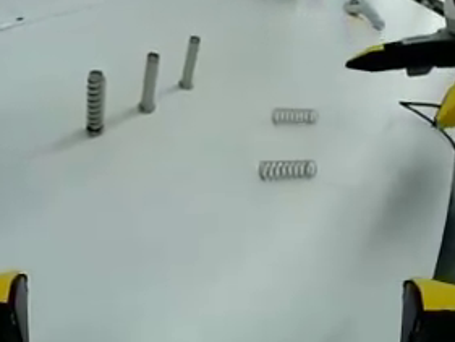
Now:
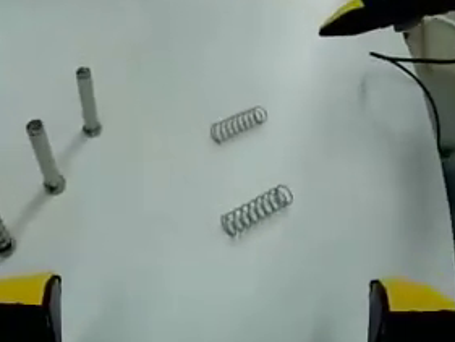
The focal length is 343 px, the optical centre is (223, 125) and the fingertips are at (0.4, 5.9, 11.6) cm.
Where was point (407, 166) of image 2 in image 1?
[413, 186]
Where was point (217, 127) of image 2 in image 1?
[278, 112]
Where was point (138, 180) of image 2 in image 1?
[208, 127]
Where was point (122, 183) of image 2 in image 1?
[196, 125]
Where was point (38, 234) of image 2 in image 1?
[123, 135]
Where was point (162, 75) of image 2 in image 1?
[249, 70]
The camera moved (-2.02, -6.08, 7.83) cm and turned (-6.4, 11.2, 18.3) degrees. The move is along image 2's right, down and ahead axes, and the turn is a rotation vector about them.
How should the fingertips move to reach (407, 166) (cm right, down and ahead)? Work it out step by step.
Same point in image 1: (413, 186)
Lens distortion: too large to triangulate
Depth ≈ 28.0 cm
Right of the camera ≈ 16.8 cm
Down from the camera ≈ 3.7 cm
Offset = (right, down, depth) - fingertips = (16.8, 3.7, 28.0) - (0.4, 5.9, 11.6) = (16.4, -2.2, 16.4) cm
Would closing now pinch that exact spot? no
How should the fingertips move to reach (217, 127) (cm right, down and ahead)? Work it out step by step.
Same point in image 1: (278, 112)
Lens distortion: small
Corrected for the turn = (278, 112) rotated by (6.4, -11.2, -18.3) degrees = (199, 68)
Parallax in y = 68 - 127 = -59 px
Pixels from centre = 68 - 125 = -57 px
Depth = (focal length * move down - pixels from centre * move ahead) / parallax = (343 * (-6.08) - (-57) * 7.83) / (-59) = (-2085.44 - (-446.31)) / (-59) = -1639.13 / (-59) = 27.8 cm
Right of the camera = (x - centre x) * depth / focal length = (217 - 223) * 27.8 / 343 = -0.5 cm
Down from the camera = (y - centre y) * depth / focal length = (127 - 125) * 27.8 / 343 = 0.2 cm
Offset = (right, down, depth) - fingertips = (-0.5, 0.2, 27.8) - (0.4, 5.9, 11.6) = (-0.9, -5.7, 16.2) cm
Would closing now pinch that exact spot? no
